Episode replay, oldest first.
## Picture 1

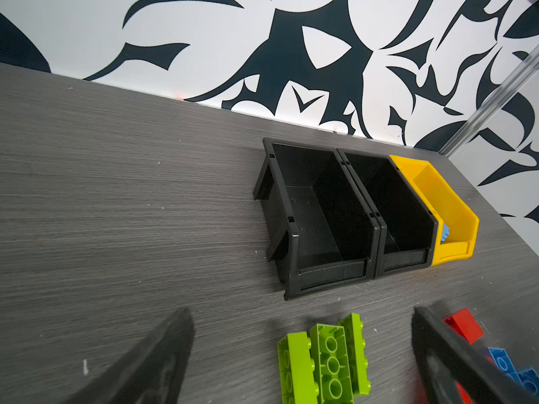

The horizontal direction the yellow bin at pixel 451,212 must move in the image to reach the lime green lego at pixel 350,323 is left.
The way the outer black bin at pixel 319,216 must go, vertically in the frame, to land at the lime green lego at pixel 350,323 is down.
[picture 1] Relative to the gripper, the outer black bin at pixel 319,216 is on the right.
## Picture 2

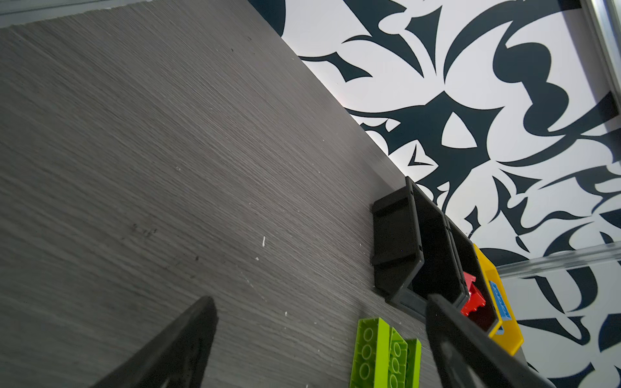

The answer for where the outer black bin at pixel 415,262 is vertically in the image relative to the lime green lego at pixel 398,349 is up.
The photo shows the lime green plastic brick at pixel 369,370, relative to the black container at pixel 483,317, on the left.
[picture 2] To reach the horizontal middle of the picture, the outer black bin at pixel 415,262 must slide left.
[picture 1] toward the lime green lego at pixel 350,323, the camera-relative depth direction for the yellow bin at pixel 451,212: closer
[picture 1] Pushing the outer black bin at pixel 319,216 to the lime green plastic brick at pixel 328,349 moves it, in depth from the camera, closer
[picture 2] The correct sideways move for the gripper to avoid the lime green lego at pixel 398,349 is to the left.
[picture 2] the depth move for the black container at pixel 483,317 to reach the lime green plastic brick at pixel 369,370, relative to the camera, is closer
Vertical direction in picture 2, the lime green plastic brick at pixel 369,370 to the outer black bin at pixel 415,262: up.
